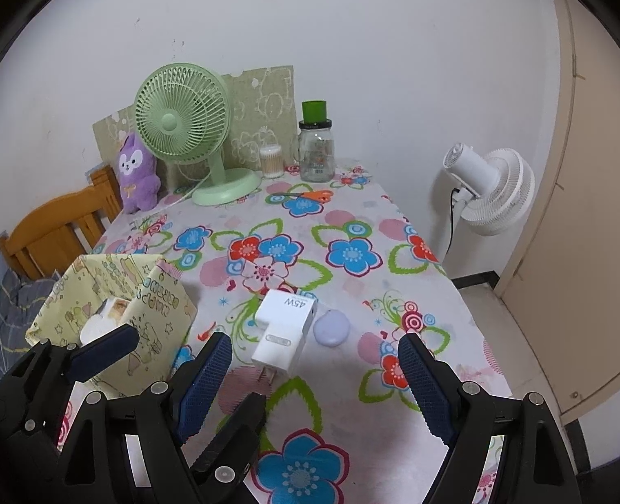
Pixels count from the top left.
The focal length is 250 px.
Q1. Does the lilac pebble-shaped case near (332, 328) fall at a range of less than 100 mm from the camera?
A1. Nope

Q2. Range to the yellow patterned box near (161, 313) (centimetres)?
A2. 22.2

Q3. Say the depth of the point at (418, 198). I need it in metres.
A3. 0.786

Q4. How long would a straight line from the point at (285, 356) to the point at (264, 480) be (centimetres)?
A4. 12.3

